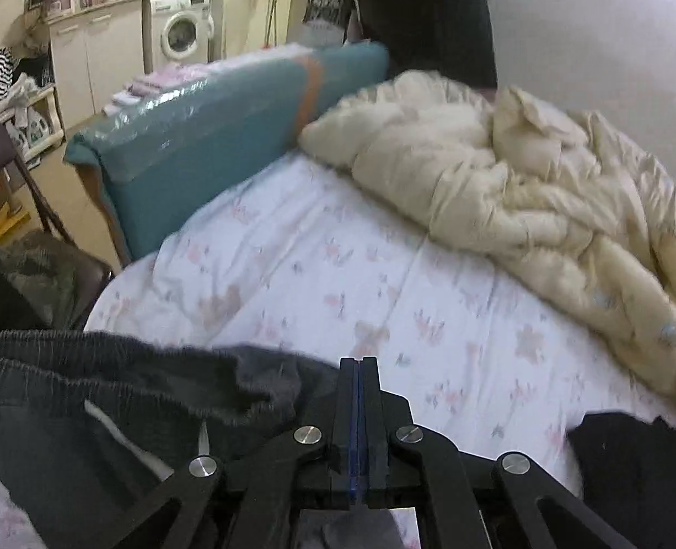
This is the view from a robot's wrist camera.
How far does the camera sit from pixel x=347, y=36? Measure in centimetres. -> It's roughly 93.1 centimetres from the lens.
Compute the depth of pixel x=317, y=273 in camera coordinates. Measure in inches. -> Roughly 19.3 inches.
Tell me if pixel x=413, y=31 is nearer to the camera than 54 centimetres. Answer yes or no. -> No.
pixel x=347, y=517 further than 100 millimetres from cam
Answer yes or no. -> Yes.
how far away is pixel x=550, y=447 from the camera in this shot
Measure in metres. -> Its depth is about 0.339 metres.
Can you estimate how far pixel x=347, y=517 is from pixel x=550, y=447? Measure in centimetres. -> 27.8 centimetres
